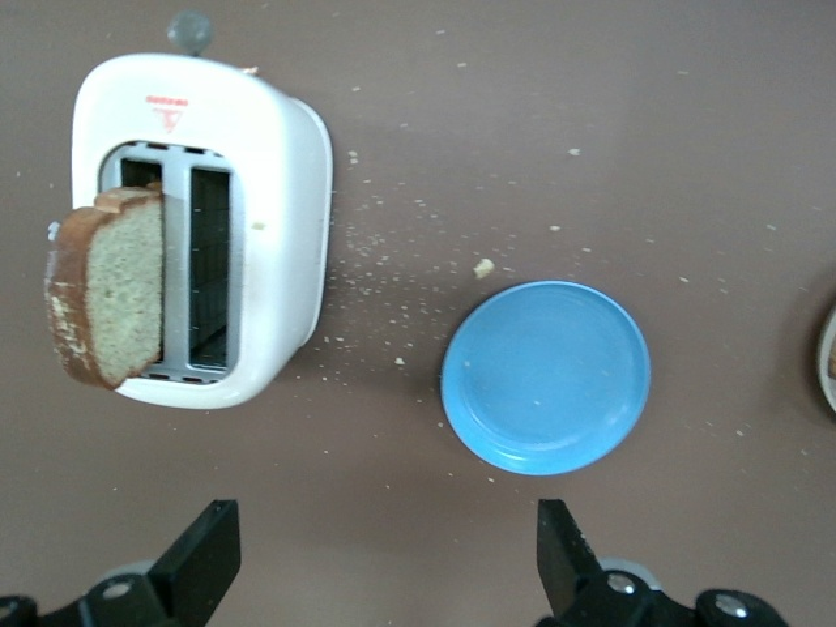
Prompt: With the camera at the origin and axes x forward, y left, z up, what are the coordinates of the bread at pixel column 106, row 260 in centimeters?
Response: (26.0, 16.4, 3.0)

